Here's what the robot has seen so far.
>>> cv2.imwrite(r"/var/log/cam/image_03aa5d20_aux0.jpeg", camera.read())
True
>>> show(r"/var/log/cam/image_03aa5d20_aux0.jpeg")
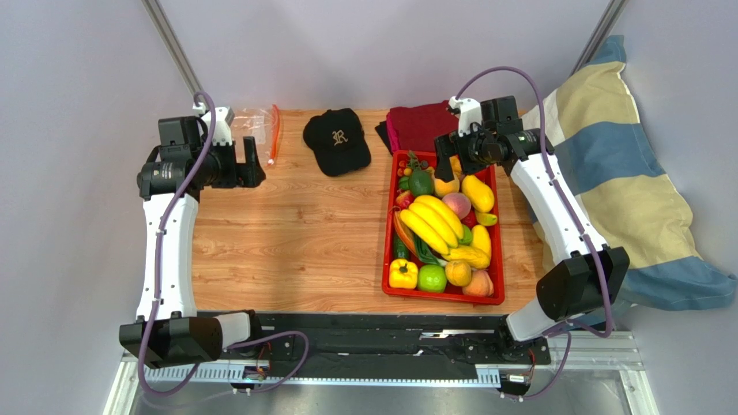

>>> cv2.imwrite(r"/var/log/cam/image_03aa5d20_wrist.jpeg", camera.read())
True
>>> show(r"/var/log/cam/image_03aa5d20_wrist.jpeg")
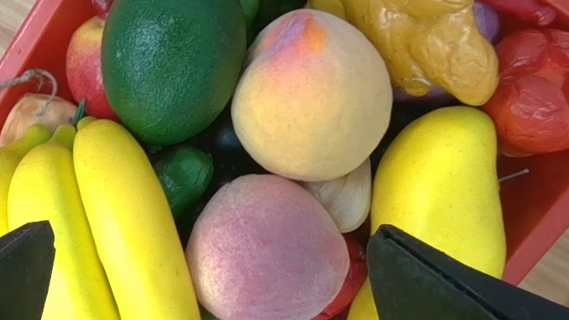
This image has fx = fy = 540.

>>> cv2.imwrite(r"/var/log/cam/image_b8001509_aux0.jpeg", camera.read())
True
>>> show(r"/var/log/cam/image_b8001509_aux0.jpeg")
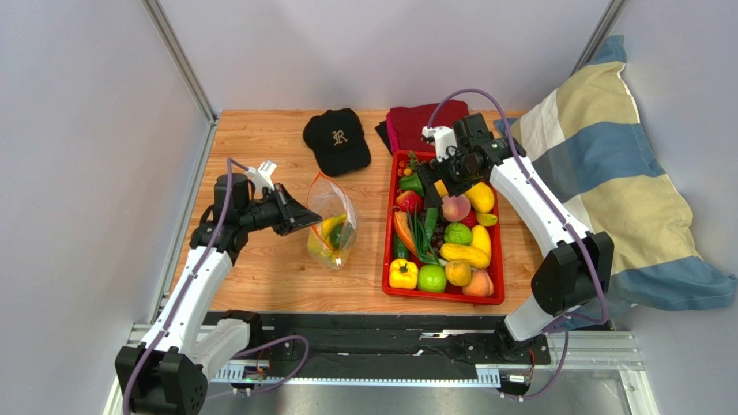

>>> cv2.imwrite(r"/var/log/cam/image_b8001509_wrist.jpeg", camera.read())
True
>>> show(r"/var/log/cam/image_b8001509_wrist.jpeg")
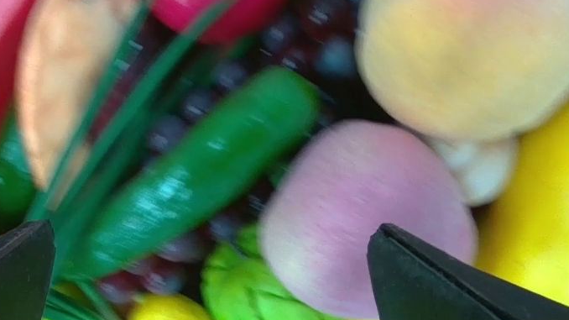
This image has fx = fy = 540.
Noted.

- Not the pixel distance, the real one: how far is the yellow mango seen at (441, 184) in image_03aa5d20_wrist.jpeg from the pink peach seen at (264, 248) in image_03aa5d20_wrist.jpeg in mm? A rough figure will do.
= 91
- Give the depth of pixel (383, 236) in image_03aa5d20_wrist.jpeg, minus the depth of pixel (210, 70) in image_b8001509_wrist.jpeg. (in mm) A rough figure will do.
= -113
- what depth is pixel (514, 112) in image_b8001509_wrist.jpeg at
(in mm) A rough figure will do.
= 186
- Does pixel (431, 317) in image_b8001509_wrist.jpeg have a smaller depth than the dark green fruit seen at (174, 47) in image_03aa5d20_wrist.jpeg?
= Yes.
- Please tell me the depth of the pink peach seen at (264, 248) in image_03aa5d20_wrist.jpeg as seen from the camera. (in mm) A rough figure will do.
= 239
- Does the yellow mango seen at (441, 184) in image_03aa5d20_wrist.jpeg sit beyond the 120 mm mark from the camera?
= Yes.
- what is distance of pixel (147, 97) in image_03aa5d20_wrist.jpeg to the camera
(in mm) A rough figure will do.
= 234
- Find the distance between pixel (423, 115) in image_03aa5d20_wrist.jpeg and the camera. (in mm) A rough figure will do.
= 315
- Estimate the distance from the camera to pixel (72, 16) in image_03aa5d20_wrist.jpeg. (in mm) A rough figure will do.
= 287
